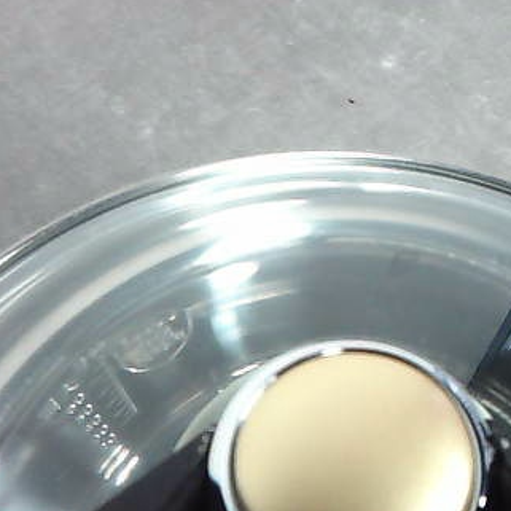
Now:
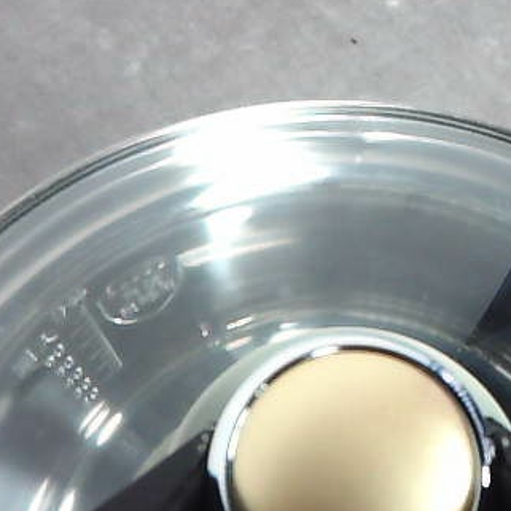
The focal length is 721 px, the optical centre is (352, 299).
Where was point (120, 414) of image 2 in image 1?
[136, 457]
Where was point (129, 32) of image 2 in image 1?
[142, 99]
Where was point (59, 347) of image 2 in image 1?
[80, 396]
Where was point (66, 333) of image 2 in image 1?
[86, 382]
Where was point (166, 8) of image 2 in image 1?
[176, 76]
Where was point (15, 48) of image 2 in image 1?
[35, 117]
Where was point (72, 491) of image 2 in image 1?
out of view
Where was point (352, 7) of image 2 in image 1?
[349, 69]
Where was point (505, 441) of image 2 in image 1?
on the gripper
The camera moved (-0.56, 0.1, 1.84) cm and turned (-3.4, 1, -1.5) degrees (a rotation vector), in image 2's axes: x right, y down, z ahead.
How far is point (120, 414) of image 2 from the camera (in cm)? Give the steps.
In image 1: (136, 457)
Lens distortion: small
Corrected for the turn = (136, 457) rotated by (3.4, -1, 1.5) degrees = (121, 408)
Parallax in y = 408 - 414 = -6 px, too small to triangulate
Estimated depth: about 22.8 cm
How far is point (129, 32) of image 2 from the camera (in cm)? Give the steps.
In image 1: (142, 99)
Lens distortion: small
Corrected for the turn = (142, 99) rotated by (3.4, -1, 1.5) degrees = (130, 45)
Parallax in y = 45 - 32 = 13 px
Pixels from centre = 45 - 299 = -254 px
Depth = (focal length * move down - pixels from centre * move ahead) / parallax = (721 * 0.1 - (-254) * 1.84) / 13 = (72.1 - (-467.36)) / 13 = 539.46 / 13 = 41.5 cm
